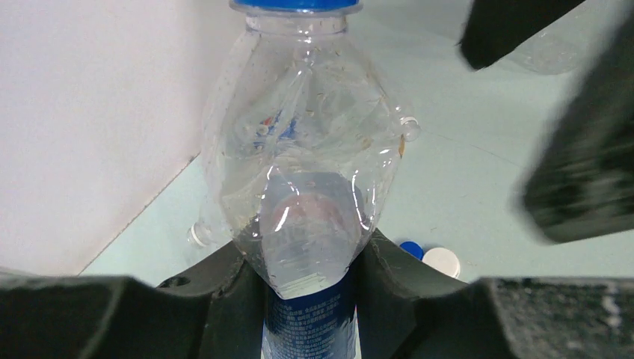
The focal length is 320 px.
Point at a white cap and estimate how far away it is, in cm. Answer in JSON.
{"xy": [439, 258], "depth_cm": 35.4}
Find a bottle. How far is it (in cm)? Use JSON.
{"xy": [297, 213], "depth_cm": 8.3}
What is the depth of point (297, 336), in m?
0.104
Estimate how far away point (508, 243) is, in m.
0.340
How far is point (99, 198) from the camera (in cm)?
61.6
